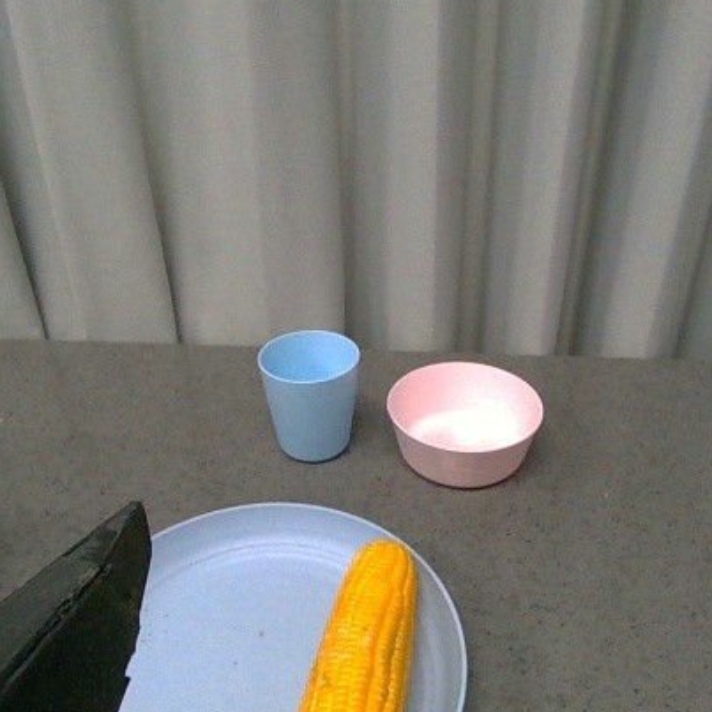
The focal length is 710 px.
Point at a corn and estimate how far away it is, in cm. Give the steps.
Pixel: (357, 652)
Edge pixels: (318, 655), (411, 669)
Apparent span = sqrt((411 - 318)**2 + (669 - 655)**2) = 94 px
Physical span ~ 4.6 cm
Distance from the camera = focal length * physical span / apparent span = 710 * 4.6 / 94 = 34.7 cm
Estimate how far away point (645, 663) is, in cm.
39.4
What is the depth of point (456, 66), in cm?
58.5
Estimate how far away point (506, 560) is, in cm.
46.4
